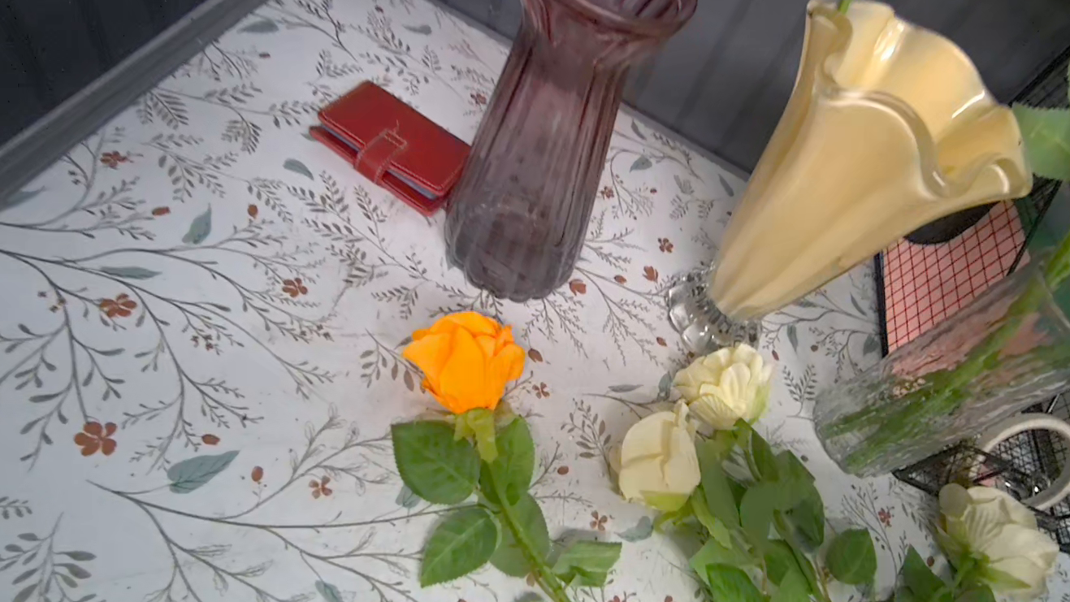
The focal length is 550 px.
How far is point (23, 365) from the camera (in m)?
0.283
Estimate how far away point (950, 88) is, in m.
0.338
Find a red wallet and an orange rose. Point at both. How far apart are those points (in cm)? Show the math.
Red wallet: at (399, 148), depth ≈ 40.9 cm
Orange rose: at (470, 358), depth ≈ 32.1 cm
Difference in the image plane ≈ 16.3 cm
Depth difference = 40.9 - 32.1 = 8.8 cm
Straight-line distance = √(difference in the image plane² + depth difference²) = √(16.3² + 8.8²) = 18.5 cm
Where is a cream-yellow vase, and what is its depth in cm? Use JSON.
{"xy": [897, 145], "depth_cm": 27.2}
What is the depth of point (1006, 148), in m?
0.303
